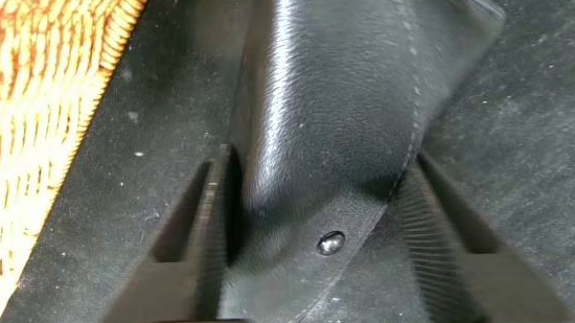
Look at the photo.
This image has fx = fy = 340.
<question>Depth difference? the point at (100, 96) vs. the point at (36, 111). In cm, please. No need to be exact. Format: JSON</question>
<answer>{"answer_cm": 3}</answer>
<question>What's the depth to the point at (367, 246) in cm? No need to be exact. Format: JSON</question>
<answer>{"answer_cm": 15}</answer>
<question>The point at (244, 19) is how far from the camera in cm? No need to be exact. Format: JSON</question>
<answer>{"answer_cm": 11}</answer>
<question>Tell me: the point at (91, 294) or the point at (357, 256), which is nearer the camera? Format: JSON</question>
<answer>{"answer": "point at (357, 256)"}</answer>
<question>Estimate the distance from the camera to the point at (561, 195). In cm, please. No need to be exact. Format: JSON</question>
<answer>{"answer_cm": 12}</answer>
